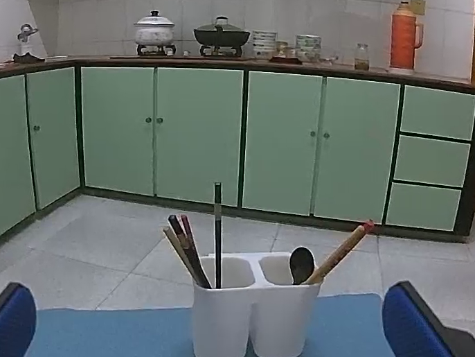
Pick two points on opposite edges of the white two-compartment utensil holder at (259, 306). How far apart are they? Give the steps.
Physical size ≈ 14.2 cm
Edge pixels: (191, 309), (313, 306)
Apparent size = sqrt((313 - 191)^2 + (309 - 306)^2) = 122 px
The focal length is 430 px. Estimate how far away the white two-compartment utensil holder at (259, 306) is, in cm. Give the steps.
Distance = focal length * physical size / apparent size = 430 * 14.2 / 122 = 50.0 cm
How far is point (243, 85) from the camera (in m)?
1.98
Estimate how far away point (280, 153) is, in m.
2.02
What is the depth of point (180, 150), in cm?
217.1
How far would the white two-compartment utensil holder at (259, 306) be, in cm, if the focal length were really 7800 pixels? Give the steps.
Distance = focal length * physical size / apparent size = 7800 * 14.2 / 122 = 907.9 cm
